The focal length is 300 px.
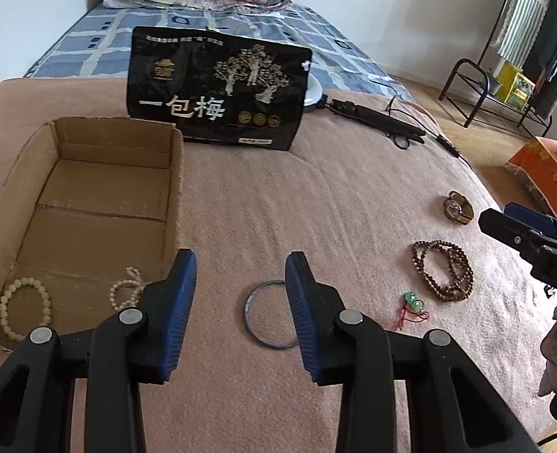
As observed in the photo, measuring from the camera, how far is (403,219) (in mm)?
411

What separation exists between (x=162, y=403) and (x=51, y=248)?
18.2 centimetres

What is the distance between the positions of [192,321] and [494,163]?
6.127 ft

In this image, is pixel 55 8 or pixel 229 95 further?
pixel 55 8

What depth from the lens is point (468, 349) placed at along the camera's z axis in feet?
1.008

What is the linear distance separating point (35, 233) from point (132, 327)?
26.8 centimetres

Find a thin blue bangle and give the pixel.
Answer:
(262, 317)

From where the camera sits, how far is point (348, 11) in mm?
1405

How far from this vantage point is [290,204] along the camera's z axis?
0.372m

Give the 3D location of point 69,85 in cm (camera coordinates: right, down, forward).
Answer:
(-35.3, -23.2, 38.9)

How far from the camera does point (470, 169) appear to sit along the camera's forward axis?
23.39 inches

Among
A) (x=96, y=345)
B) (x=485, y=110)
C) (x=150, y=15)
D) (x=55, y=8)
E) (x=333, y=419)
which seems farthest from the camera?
(x=485, y=110)

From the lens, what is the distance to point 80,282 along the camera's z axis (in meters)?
0.233

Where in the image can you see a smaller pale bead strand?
[126, 289]

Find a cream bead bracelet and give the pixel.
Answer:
(22, 307)

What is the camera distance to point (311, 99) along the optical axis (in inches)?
20.01

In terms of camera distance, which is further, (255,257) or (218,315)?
(255,257)

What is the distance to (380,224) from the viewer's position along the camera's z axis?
0.395 metres

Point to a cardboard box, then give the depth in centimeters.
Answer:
[40,147], 25.5 centimeters

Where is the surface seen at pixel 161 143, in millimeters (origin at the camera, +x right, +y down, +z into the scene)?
(-134, -94, 323)

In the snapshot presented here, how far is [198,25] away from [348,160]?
0.649 m
